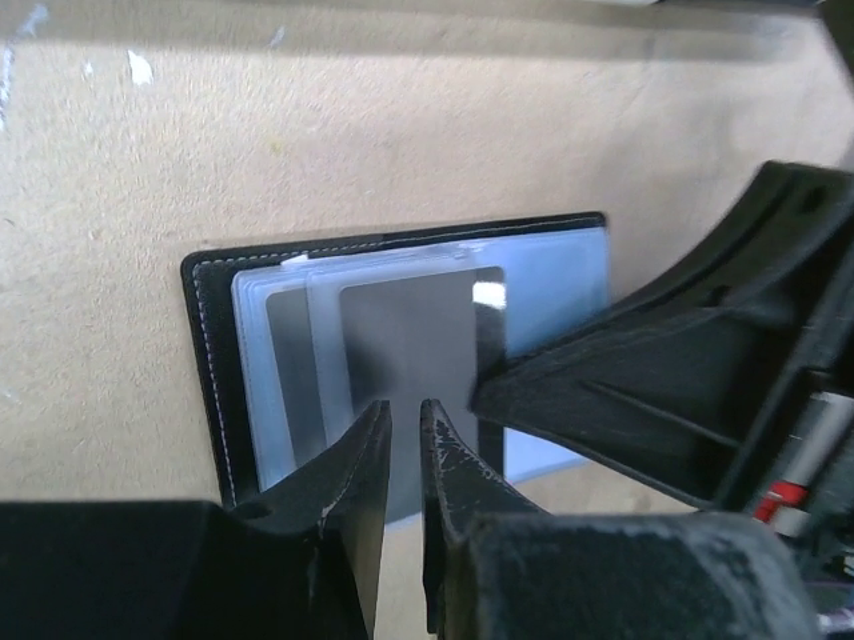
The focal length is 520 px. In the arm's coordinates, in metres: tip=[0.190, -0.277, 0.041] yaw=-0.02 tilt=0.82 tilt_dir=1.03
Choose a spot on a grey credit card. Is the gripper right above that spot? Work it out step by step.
Grey credit card: at (424, 334)
Going straight down, the gripper lands at: (373, 392)
Gap right in the image ≈ 0.018 m
Gap up in the image ≈ 0.017 m
Image right, in the arm's axes = (cos(yaw), sin(yaw)) = (cos(-0.02), sin(-0.02)) = (1.000, -0.020)
Image up, in the arm's axes = (-sin(yaw), cos(yaw)) = (0.020, 1.000)
Move = gap right * image right + gap up * image up = 0.018 * (1.000, -0.020) + 0.017 * (0.020, 1.000) = (0.018, 0.017) m
New position = tip + move = (0.190, -0.277) + (0.018, 0.017) = (0.208, -0.260) m
Length of the move = sqrt(0.018^2 + 0.017^2) = 0.025 m
Lined up (within 0.02 m)? 0.025 >= 0.02, so no
